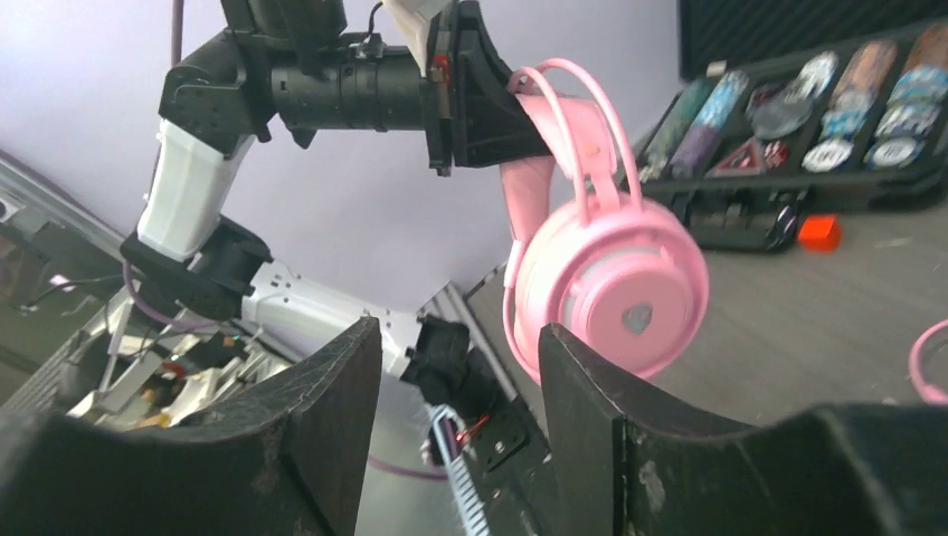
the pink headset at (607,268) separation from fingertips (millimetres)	112
